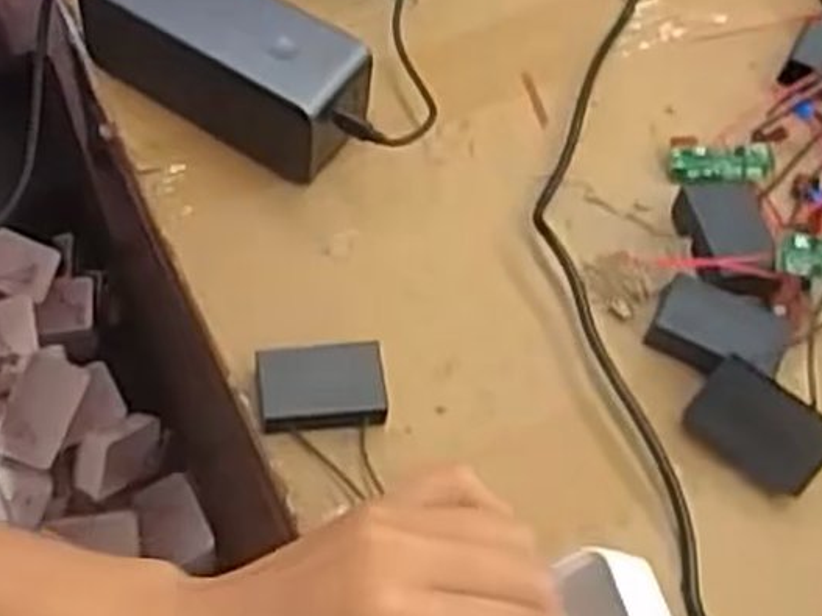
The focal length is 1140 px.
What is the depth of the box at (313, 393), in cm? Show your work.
Edge pixels: (255, 392), (386, 382)
True size ≈ 5.1 cm
Apparent size = √((386 - 255)² + (392 - 382)²) = 131 px
Distance from the camera = focal length × true size / apparent size = 1140 × 5.1 / 131 = 44.4 cm
